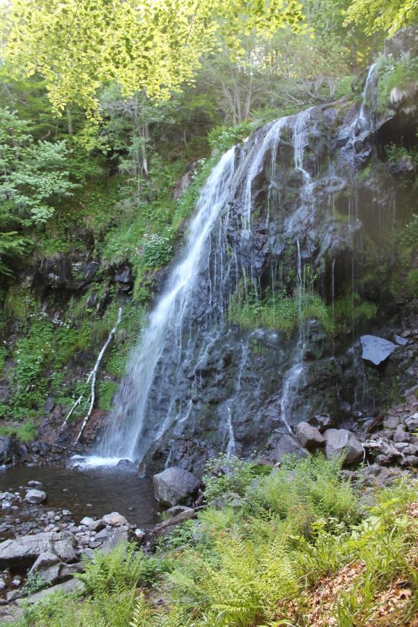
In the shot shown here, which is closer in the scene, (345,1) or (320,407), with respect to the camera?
(320,407)

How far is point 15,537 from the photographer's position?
673 cm

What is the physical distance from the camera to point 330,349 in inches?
370

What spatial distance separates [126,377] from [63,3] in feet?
30.1

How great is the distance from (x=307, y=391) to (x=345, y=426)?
1.06m

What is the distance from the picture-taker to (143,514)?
24.2ft

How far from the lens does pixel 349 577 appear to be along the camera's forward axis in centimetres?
259

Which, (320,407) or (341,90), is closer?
(320,407)

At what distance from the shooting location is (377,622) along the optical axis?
2.08 meters

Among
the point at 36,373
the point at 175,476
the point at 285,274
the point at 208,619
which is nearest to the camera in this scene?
the point at 208,619

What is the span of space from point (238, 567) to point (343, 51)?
1695cm

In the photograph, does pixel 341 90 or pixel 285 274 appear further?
pixel 341 90

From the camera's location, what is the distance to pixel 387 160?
1018 cm

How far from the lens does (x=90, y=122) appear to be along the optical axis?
15203 millimetres

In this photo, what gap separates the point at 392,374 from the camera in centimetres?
910

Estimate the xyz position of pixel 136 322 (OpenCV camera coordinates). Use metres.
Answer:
(-2.31, 0.28, 13.18)

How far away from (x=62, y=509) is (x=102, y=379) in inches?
221

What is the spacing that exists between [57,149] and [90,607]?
14107 mm

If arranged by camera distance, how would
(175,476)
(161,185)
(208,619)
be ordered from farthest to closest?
(161,185), (175,476), (208,619)

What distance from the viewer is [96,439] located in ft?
38.4

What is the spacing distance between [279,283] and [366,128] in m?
4.48

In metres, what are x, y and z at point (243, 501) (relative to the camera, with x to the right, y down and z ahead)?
(0.44, 2.37, 5.24)

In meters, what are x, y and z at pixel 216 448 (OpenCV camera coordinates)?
(0.16, 2.90, 8.92)
